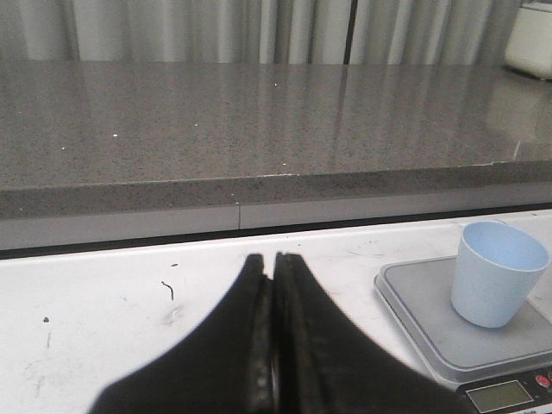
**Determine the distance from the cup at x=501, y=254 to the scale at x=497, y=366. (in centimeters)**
Estimated: 10.4 cm.

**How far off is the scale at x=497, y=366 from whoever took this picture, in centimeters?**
Somewhere near 38.1 cm.

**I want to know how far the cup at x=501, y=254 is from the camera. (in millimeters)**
The depth is 415 mm.

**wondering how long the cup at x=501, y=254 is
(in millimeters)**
I'd guess 100 mm.

